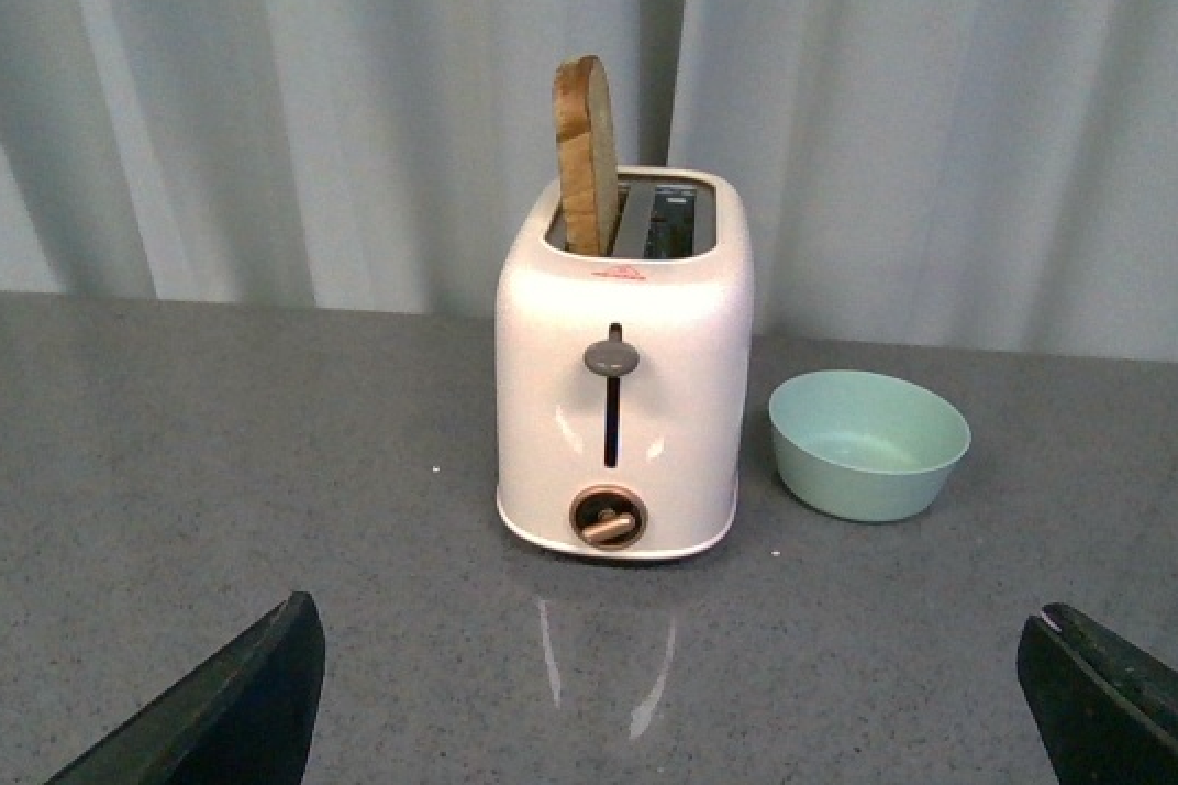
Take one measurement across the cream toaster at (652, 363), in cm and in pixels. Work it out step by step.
Real span ≈ 11.9 cm
Endpoints: (498, 355), (746, 369)
Apparent span = √((746 − 498)² + (369 − 355)²) = 248 px
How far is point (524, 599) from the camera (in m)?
0.455
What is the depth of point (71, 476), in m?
0.549
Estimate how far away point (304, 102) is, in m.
0.668
